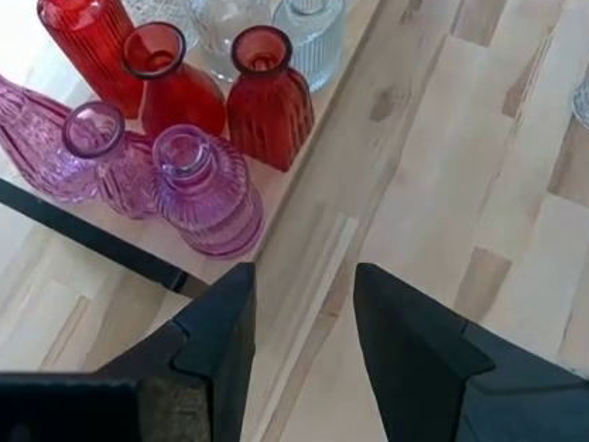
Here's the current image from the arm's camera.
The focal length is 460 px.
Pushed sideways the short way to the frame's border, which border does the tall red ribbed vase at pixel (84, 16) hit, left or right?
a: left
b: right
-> a: left
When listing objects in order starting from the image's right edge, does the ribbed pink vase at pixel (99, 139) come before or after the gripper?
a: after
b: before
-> a: after
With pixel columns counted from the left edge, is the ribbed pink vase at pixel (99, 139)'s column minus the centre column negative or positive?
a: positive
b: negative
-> b: negative
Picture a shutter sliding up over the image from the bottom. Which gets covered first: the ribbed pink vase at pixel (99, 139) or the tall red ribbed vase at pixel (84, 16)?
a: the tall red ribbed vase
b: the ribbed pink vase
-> b: the ribbed pink vase
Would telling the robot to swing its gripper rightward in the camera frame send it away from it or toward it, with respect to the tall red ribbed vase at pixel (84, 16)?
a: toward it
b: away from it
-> b: away from it
